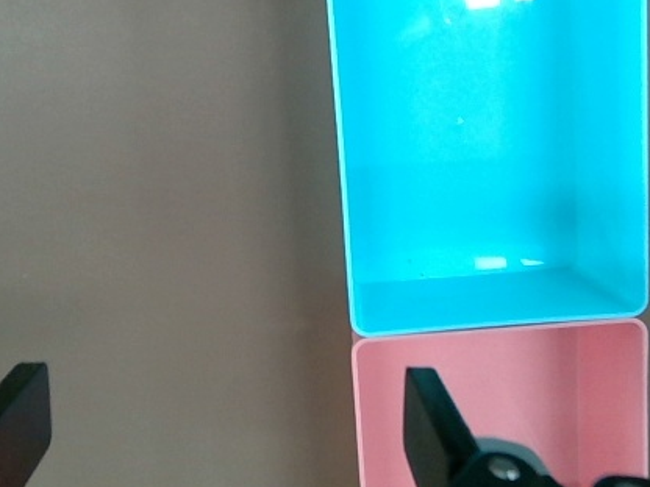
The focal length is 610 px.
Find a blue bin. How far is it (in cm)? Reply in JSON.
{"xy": [489, 38], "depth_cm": 56.0}
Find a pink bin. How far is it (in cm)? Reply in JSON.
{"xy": [555, 389], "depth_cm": 59.6}
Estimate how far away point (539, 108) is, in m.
0.567
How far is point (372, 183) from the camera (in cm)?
57.9
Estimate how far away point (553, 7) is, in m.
0.555
